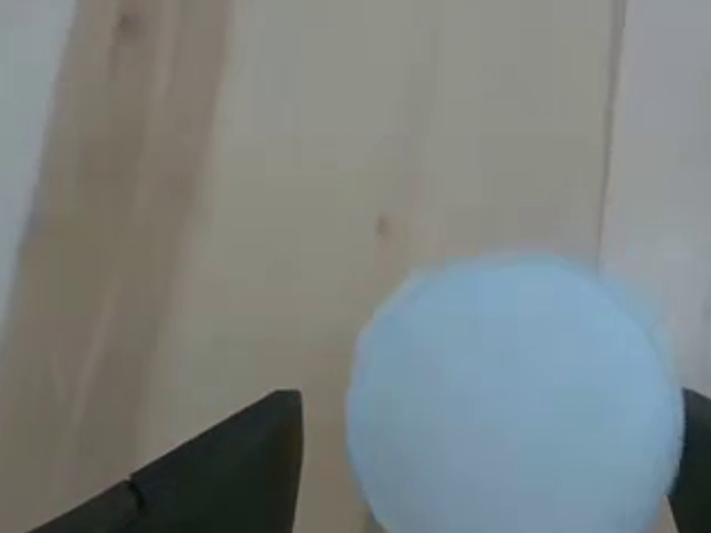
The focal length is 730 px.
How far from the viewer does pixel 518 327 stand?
10.7cm

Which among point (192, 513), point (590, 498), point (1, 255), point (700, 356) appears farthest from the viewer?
point (1, 255)

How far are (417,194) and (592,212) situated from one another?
0.042 metres

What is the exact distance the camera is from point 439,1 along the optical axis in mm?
185

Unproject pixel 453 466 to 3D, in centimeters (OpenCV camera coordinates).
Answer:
(1.4, 2.8, 10.2)

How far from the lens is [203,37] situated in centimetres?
19.1

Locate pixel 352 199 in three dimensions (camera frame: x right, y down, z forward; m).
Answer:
(0.000, -0.016, 0.179)

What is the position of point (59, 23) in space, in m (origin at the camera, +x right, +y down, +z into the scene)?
(-0.076, -0.062, 0.197)

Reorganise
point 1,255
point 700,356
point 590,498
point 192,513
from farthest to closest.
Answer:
point 1,255 → point 700,356 → point 590,498 → point 192,513

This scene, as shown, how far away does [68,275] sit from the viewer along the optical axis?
0.604 feet

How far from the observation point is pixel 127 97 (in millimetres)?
191

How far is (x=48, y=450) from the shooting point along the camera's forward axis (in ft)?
0.580

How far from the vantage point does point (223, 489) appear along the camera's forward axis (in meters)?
0.074

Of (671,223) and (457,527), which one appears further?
(671,223)

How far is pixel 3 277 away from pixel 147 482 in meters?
0.130

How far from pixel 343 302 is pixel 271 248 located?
22mm

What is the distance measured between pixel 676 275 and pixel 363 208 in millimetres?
76

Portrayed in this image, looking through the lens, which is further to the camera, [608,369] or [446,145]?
[446,145]

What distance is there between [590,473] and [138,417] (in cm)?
11.3

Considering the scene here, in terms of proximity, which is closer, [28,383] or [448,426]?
[448,426]

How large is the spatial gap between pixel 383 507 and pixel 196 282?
0.305 ft

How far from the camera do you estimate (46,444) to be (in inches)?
6.98

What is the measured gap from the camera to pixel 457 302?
10.8 cm
